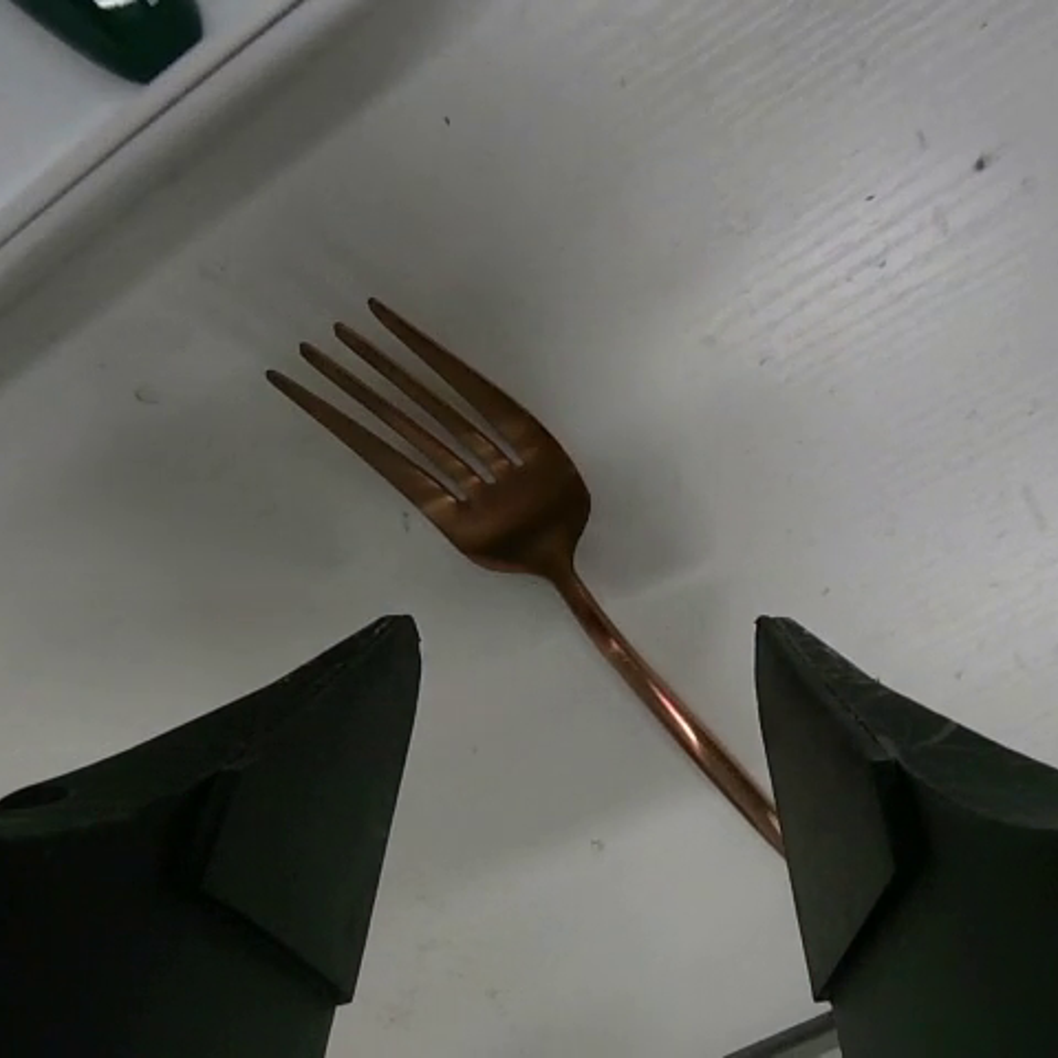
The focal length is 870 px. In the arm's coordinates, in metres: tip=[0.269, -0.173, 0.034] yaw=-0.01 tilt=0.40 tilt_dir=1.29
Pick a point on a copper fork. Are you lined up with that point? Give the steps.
Copper fork: pixel (508, 494)
Spot straight below the gripper: (573, 581)
Gap right in the image: about -0.011 m
Gap up in the image: about 0.021 m
Image right, in the arm's axes = (cos(yaw), sin(yaw)) = (cos(-0.01), sin(-0.01)) = (1.000, -0.010)
Image up, in the arm's axes = (-sin(yaw), cos(yaw)) = (0.010, 1.000)
Move = gap right * image right + gap up * image up = -0.011 * (1.000, -0.010) + 0.021 * (0.010, 1.000) = (-0.011, 0.021) m
Target = tip + move = (0.269, -0.173) + (-0.011, 0.021) = (0.258, -0.152) m
Distance to move = sqrt((-0.011)^2 + 0.021^2) = 0.024 m
Lined up (within 0.02 m)? 0.024 >= 0.02, so no
